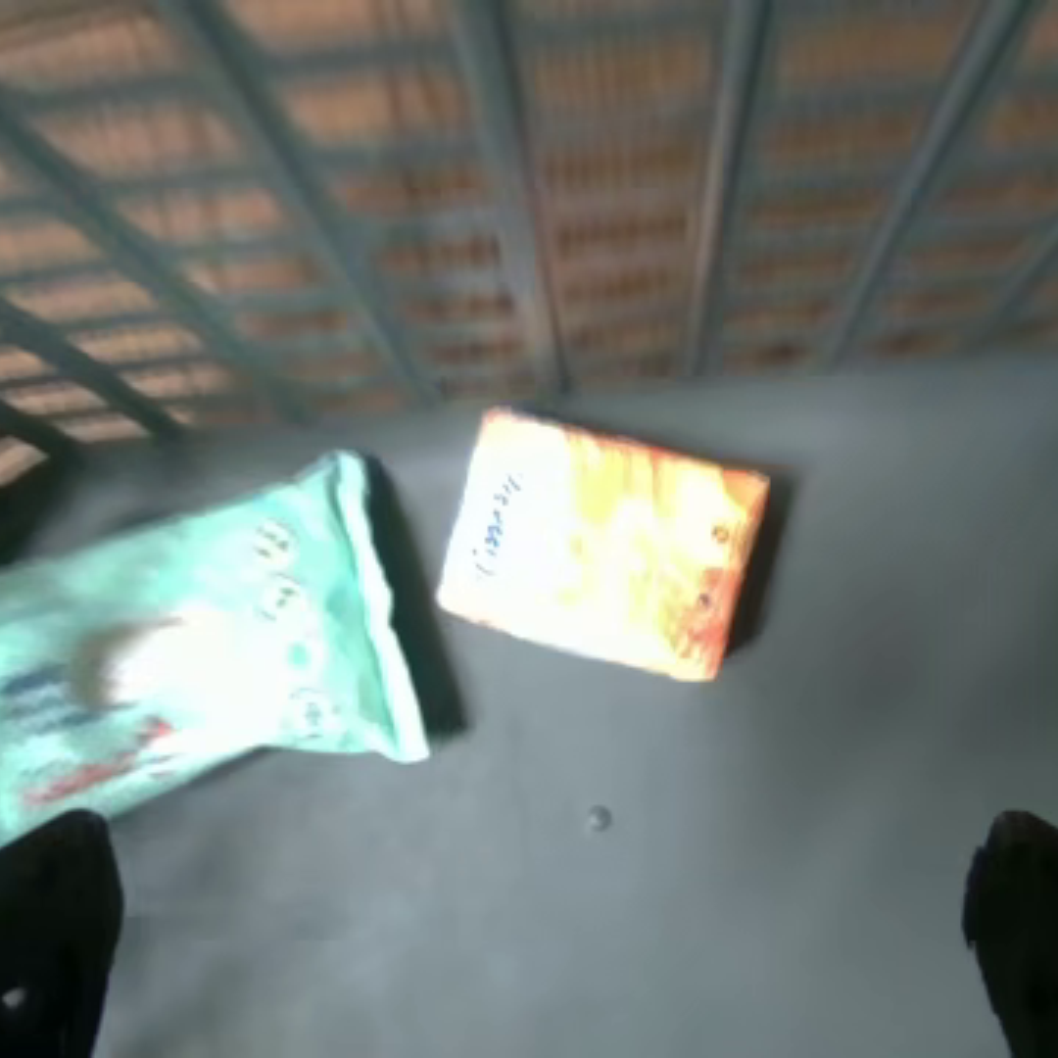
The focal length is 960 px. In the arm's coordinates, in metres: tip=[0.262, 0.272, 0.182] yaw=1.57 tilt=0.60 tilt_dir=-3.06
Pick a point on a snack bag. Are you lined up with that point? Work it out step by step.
Snack bag: at (603, 533)
Going straight down, the gripper lands at: (571, 742)
Error right in the picture ≈ 0.009 m
Error up in the picture ≈ 0.053 m
Picture right, in the arm's axes = (cos(yaw), sin(yaw)) = (cos(1.57), sin(1.57)) = (0.001, 1.000)
Picture up, in the arm's axes = (-sin(yaw), cos(yaw)) = (-1.000, 0.001)
Move = error right × picture right + error up × picture up = 0.009 × (0.001, 1.000) + 0.053 × (-1.000, 0.001) = (-0.053, 0.009) m
Target = tip + move = (0.262, 0.272) + (-0.053, 0.009) = (0.209, 0.281) m
Length of the move = √((-0.053)² + 0.009²) = 0.054 m
Lined up (within 0.02 m)? 0.054 ≥ 0.02, so no
